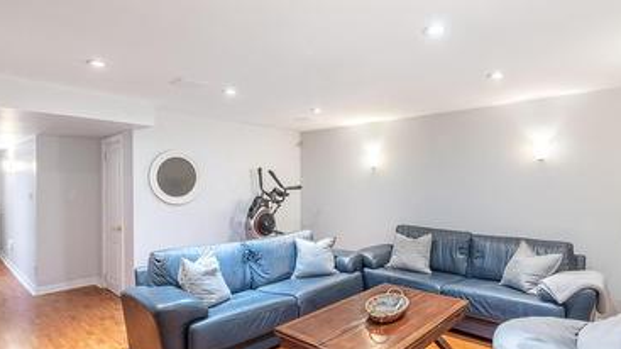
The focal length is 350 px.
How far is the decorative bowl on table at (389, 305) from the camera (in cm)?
259.6
